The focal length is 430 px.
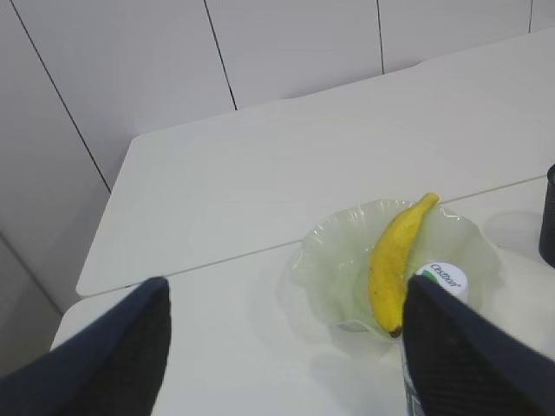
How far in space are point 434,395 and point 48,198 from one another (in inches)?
48.28

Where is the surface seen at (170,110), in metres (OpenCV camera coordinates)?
(-0.269, -0.209, 1.069)

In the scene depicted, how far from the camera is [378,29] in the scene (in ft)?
3.385

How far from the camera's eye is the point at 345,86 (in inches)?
42.20

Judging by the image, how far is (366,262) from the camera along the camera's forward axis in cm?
53.9

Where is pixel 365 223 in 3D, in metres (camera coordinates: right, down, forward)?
(0.114, 0.038, 0.555)

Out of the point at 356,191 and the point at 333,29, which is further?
the point at 333,29

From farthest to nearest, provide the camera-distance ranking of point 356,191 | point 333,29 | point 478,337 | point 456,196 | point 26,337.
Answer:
point 26,337, point 333,29, point 356,191, point 456,196, point 478,337

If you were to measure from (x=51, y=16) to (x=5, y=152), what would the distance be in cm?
36.4

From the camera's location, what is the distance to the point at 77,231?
47.52 inches

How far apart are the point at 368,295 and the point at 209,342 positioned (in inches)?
7.61

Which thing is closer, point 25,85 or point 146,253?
point 146,253

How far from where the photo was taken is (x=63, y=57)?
96.5 cm

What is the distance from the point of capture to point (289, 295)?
532mm

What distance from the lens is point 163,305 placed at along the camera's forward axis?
11.3 cm

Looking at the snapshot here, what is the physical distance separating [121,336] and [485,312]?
0.454 meters

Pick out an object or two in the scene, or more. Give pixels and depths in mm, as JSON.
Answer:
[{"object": "pale-green plate", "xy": [329, 251], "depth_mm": 539}, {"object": "banana", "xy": [389, 261], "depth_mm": 478}]

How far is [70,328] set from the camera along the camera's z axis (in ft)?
1.859
